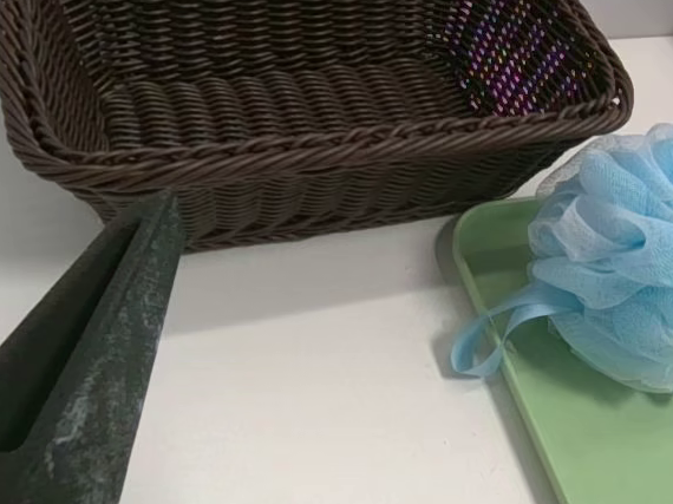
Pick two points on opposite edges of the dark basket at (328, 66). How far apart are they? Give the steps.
True size ≈ 29.4 cm
Edge pixels: (0, 80), (623, 71)
Size in the image = √((623 − 0)² + (80 − 71)²) = 623 px
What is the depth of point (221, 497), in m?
0.321
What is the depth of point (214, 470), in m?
0.328
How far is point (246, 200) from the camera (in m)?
0.357
